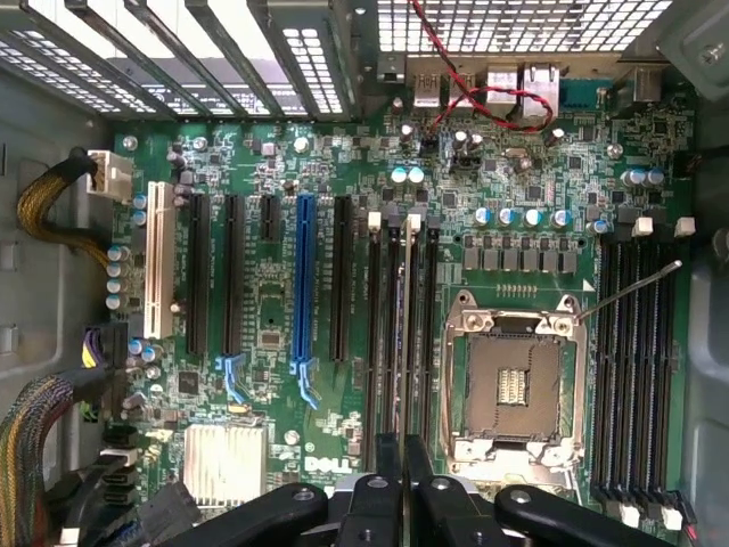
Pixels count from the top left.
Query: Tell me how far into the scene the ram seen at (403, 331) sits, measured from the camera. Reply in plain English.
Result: As far as I can tell, the ram seen at (403, 331) is 246 millimetres from the camera.
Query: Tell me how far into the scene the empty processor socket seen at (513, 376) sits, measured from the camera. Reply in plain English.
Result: As far as I can tell, the empty processor socket seen at (513, 376) is 245 millimetres from the camera.
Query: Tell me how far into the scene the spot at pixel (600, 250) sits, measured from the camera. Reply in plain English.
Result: As far as I can tell, the spot at pixel (600, 250) is 242 millimetres from the camera.
